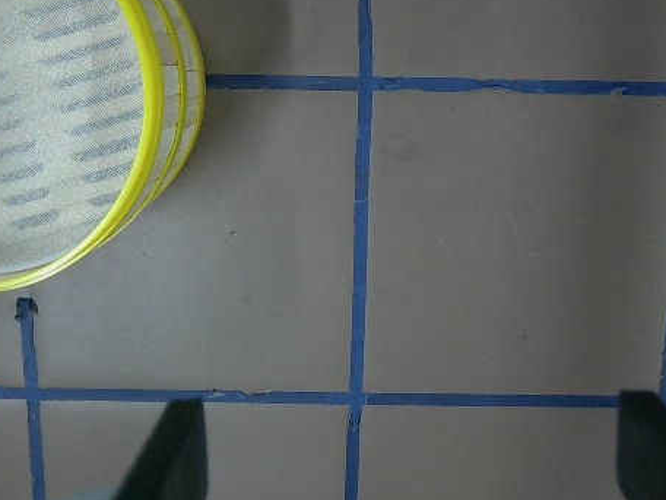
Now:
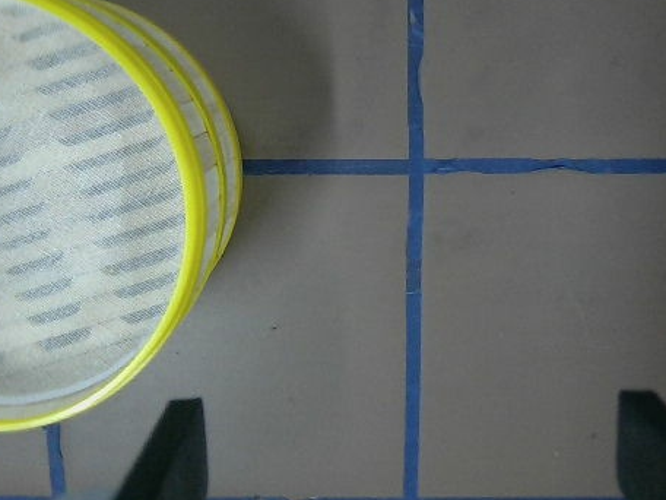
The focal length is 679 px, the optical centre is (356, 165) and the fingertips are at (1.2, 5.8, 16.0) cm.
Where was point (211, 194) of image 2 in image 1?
[169, 88]
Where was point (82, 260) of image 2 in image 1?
[53, 147]
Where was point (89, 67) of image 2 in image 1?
out of view
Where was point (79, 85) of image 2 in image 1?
out of view
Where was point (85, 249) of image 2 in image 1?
[55, 137]
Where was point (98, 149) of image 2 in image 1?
[69, 45]
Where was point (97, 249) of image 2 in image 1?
[66, 137]
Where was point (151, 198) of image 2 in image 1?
[116, 90]
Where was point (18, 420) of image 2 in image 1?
out of view
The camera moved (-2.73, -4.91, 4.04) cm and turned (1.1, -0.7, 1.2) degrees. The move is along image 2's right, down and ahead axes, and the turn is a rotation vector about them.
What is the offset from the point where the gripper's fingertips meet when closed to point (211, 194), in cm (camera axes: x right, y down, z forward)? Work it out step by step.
In image 1: (169, 88)
Lens distortion: small
Without the rotation = (169, 88) rotated by (-1.1, 0.7, -1.2) degrees = (177, 105)
Disparity in y = 105 - 194 = -89 px
Pixels from centre = 105 - 165 = -60 px
Depth = (focal length * move down - pixels from centre * move ahead) / disparity = (679 * (-4.91) - (-60) * 4.04) / (-89) = (-3333.89 - (-242.4)) / (-89) = -3091.49 / (-89) = 34.7 cm
Right of the camera = (x - centre x) * depth / focal length = (211 - 356) * 34.7 / 679 = -7.4 cm
Down from the camera = (y - centre y) * depth / focal length = (194 - 165) * 34.7 / 679 = 1.5 cm
From the fingertips = (right, down, depth) - fingertips = (-7.4, 1.5, 34.7) - (1.2, 5.8, 16.0) = (-8.6, -4.3, 18.7) cm
Between the fingers? no
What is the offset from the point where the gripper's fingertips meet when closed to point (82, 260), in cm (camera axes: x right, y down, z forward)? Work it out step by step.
In image 1: (53, 147)
Lens distortion: small
Without the rotation = (53, 147) rotated by (-1.1, 0.7, -1.2) degrees = (63, 166)
Disparity in y = 166 - 260 = -94 px
Pixels from centre = 166 - 165 = 1 px
Depth = (focal length * move down - pixels from centre * move ahead) / disparity = (679 * (-4.91) - 1 * 4.04) / (-94) = (-3333.89 - 4.04) / (-94) = -3337.93 / (-94) = 35.5 cm
Right of the camera = (x - centre x) * depth / focal length = (82 - 356) * 35.5 / 679 = -14.3 cm
Down from the camera = (y - centre y) * depth / focal length = (260 - 165) * 35.5 / 679 = 5.0 cm
From the fingertips = (right, down, depth) - fingertips = (-14.3, 5.0, 35.5) - (1.2, 5.8, 16.0) = (-15.5, -0.8, 19.5) cm
Between the fingers? no
